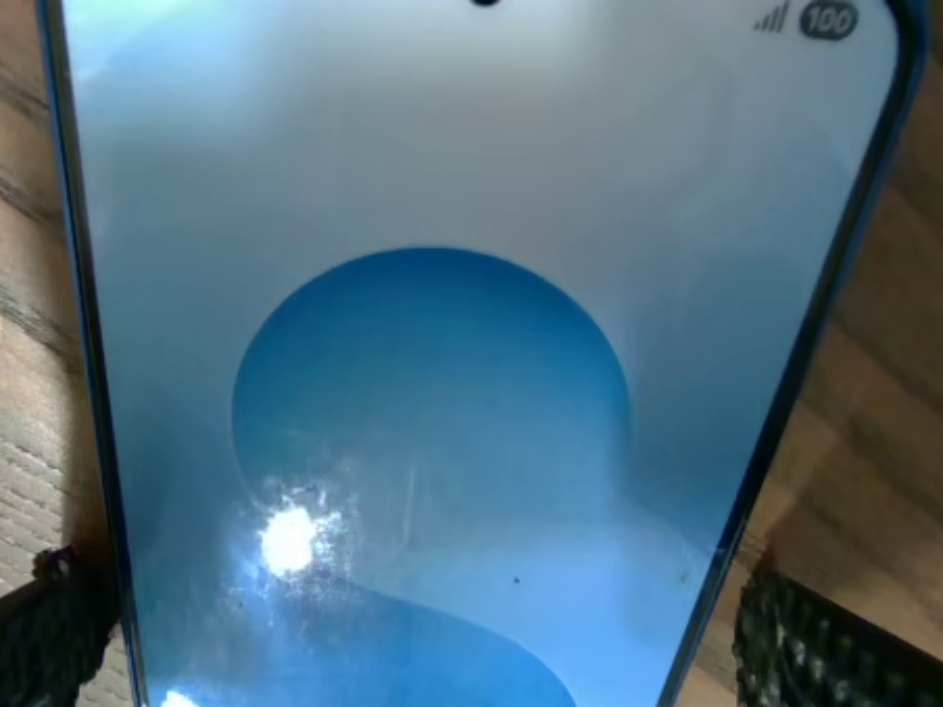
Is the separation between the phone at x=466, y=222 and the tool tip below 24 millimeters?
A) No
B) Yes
A
